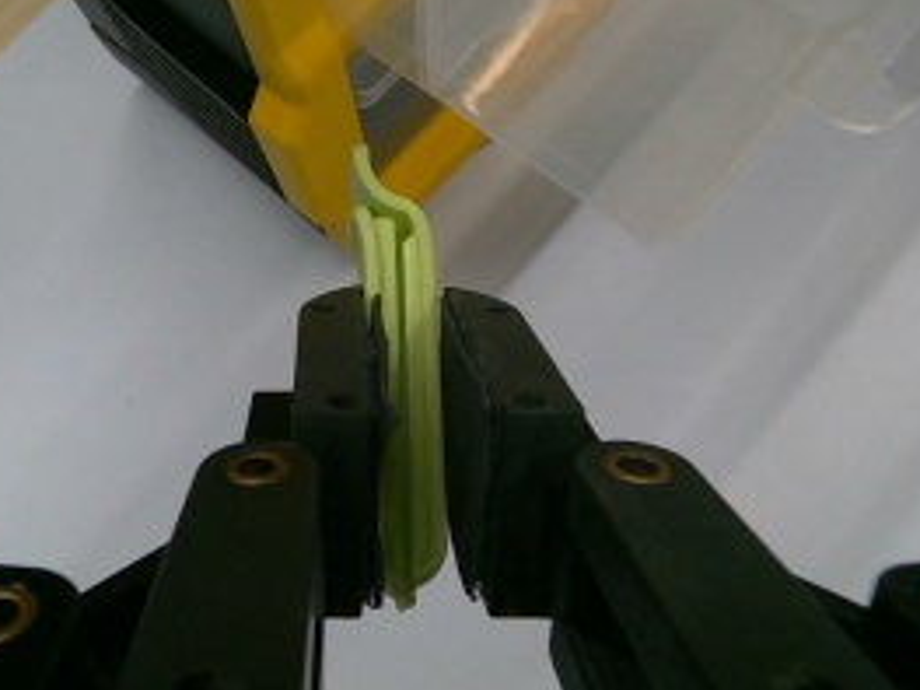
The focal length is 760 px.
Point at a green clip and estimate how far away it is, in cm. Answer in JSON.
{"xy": [404, 408], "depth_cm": 9.3}
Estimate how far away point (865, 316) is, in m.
0.27
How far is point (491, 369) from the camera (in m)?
0.08
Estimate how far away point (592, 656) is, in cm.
7.3
